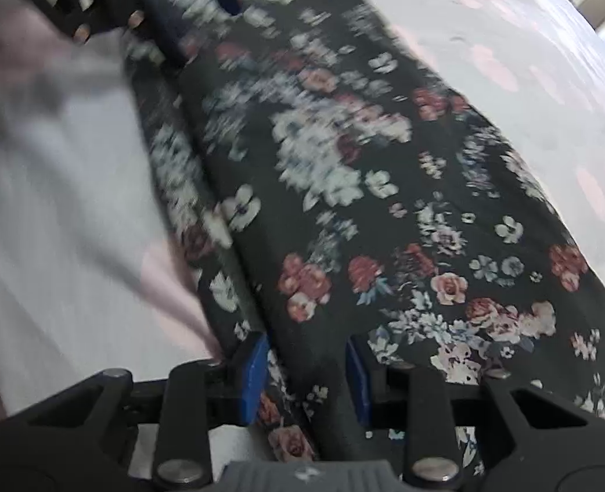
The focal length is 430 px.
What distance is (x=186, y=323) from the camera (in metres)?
0.164

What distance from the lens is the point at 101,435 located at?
63mm

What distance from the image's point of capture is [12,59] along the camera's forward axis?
172 millimetres

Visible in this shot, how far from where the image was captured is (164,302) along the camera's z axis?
0.164 meters

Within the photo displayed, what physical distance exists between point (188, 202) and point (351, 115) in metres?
0.107

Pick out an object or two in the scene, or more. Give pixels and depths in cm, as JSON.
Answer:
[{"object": "floral garment", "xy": [374, 175], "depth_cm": 22.6}]

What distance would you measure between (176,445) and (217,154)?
0.502 ft

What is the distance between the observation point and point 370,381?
9.8cm

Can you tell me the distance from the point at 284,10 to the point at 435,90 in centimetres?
11.7

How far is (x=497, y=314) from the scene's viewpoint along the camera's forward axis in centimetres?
21.6

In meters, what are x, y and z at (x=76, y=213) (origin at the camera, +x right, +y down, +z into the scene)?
(-0.094, -0.013, 0.162)

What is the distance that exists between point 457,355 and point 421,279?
42 millimetres

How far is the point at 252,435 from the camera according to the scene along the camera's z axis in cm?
15.6

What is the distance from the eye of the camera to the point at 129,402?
8.4cm

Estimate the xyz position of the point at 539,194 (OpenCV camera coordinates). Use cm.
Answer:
(16.6, -3.6, 27.0)

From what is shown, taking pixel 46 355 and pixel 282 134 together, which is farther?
pixel 282 134

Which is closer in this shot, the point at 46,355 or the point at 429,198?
the point at 46,355

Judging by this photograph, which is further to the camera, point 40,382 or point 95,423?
point 40,382
